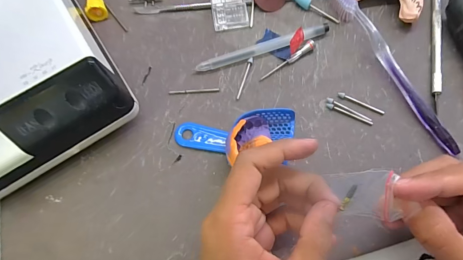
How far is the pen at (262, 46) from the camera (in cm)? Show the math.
Edges: (195, 70), (329, 27)
Physical span across the view: about 12.8 cm
Apparent span = sqrt((329 - 195)^2 + (70 - 27)^2) = 141 px
Focal length: about 300 px
Depth = focal length * physical span / apparent span = 300 * 12.8 / 141 = 27.2 cm
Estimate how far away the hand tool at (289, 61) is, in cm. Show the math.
Edges: (259, 80), (314, 42)
Physical span across the view: about 6.0 cm
Apparent span = sqrt((314 - 259)^2 + (80 - 42)^2) = 67 px
Depth = focal length * physical span / apparent span = 300 * 6.0 / 67 = 26.9 cm
